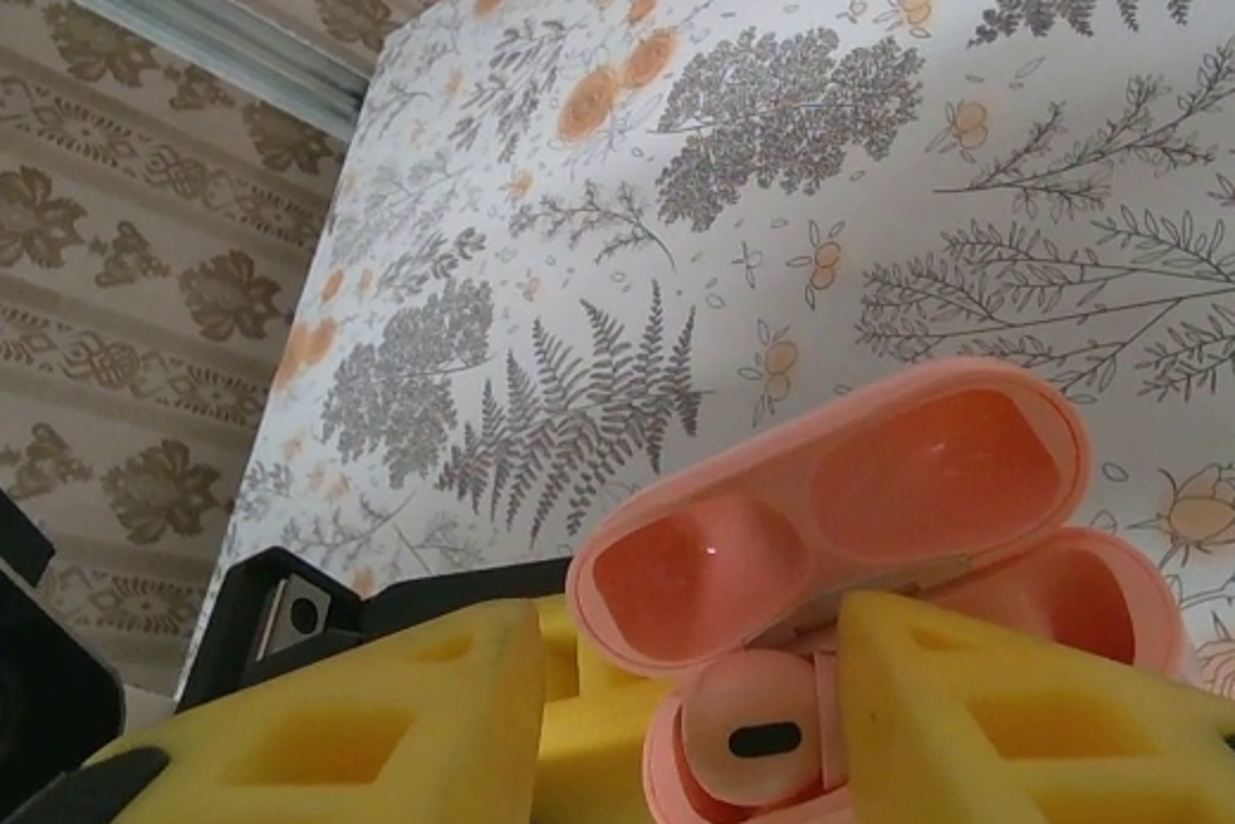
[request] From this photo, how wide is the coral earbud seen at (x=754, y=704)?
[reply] 14 millimeters
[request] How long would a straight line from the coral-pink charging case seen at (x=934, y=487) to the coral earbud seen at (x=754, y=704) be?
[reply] 30 millimeters
